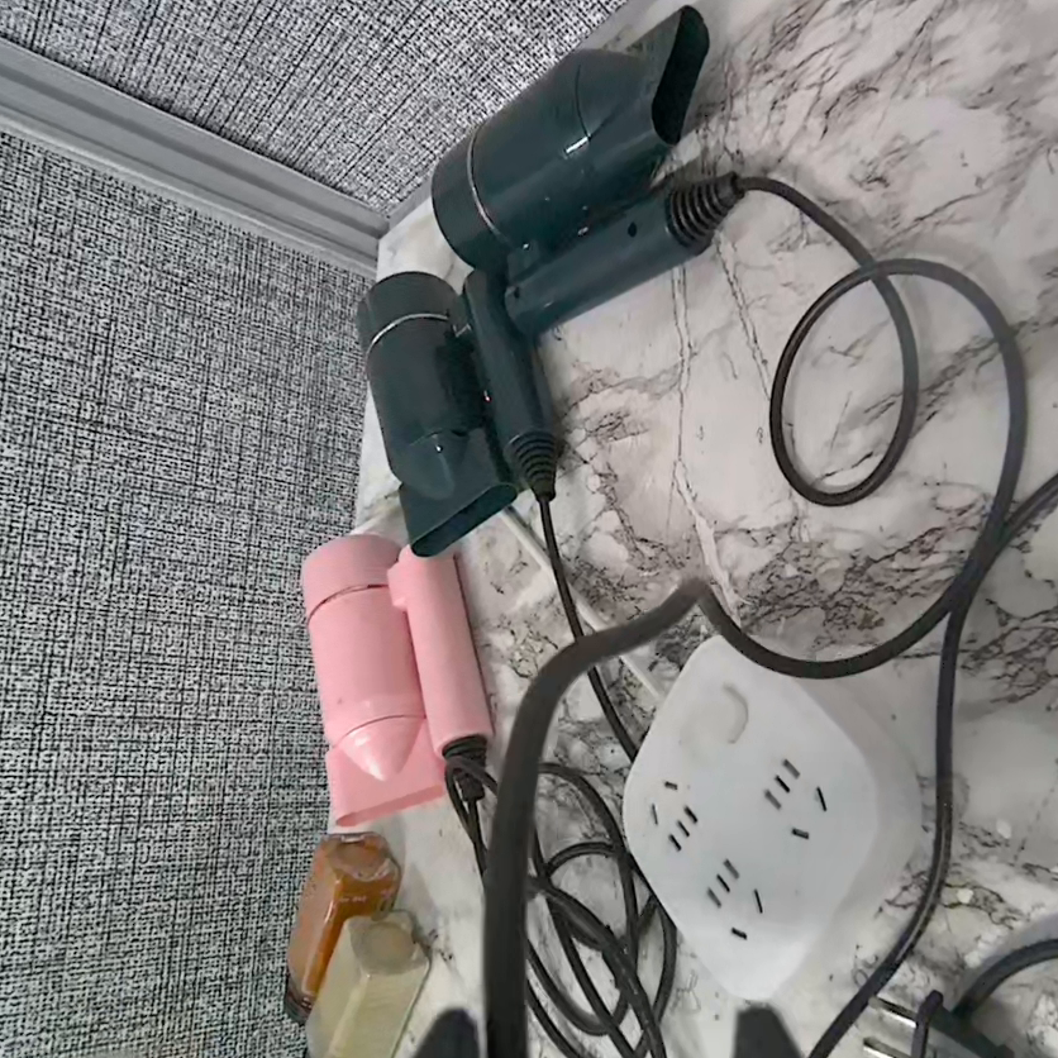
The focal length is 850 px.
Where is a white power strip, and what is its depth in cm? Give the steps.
Pixel: (770, 797)
Edges: (657, 712), (862, 917)
Size in pixels = sqrt((862 - 657)^2 + (917 - 712)^2) = 290 px
Physical size ≈ 10.3 cm
Distance = focal length * physical size / size in pixels = 850 * 10.3 / 290 = 30.2 cm
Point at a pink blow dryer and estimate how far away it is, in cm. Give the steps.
Pixel: (381, 596)
Edges: (383, 538), (415, 805)
Size in pixels = sqrt((415 - 383)^2 + (805 - 538)^2) = 269 px
Physical size ≈ 15.6 cm
Distance = focal length * physical size / size in pixels = 850 * 15.6 / 269 = 49.3 cm
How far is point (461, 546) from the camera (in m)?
0.525
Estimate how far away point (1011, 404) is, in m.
0.272
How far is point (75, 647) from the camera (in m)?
0.600
